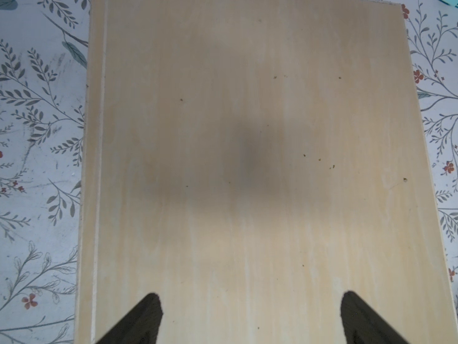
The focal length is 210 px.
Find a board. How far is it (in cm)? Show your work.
Location: (258, 201)
Opposite edges: (82, 184), (432, 184)
Size in the image = 432 - 82 = 350 px
Physical size ~ 29.7 cm
Depth = focal length * physical size / size in the image = 210 * 29.7 / 350 = 17.8 cm
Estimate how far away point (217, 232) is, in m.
0.161
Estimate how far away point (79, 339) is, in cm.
13.9
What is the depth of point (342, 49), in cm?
20.6
